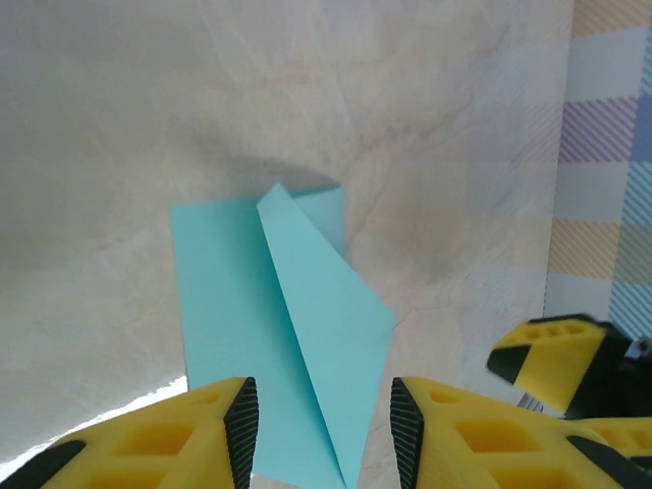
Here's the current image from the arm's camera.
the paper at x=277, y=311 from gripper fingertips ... 9 cm
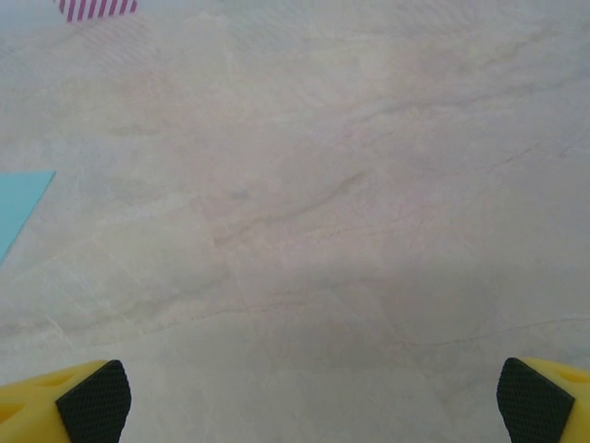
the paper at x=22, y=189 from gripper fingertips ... 27 cm
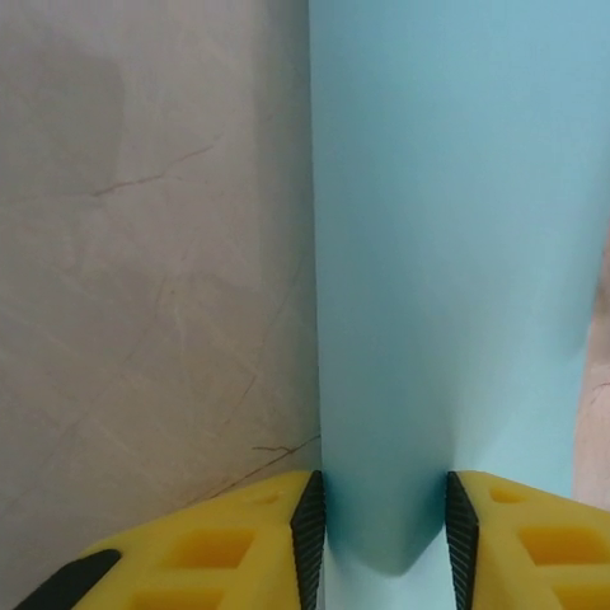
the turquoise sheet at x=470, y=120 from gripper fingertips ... 7 cm
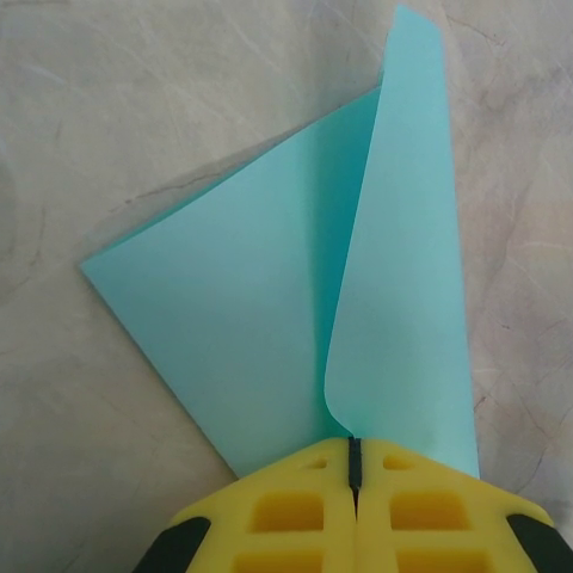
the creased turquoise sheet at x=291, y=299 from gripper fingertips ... 4 cm
